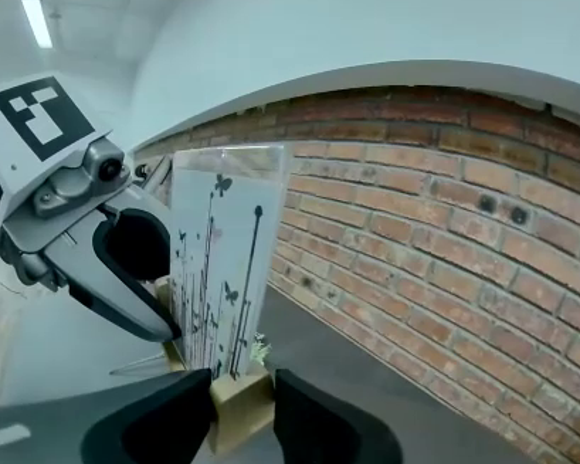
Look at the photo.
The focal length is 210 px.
Question: Between point (305, 270) and point (204, 139), which is nearer the lens?
Answer: point (305, 270)

Question: So how far away from us is point (417, 145) in this picture, in inches? Number only.
Answer: 19.3

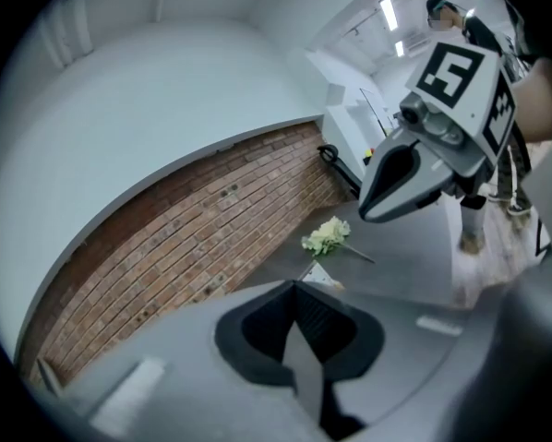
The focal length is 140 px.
Question: Between point (294, 337) and point (182, 171), which is nearer the lens?
Answer: point (294, 337)

Question: So how far away from us is point (329, 111) in this picture, in inches? Number only.
Answer: 39.8

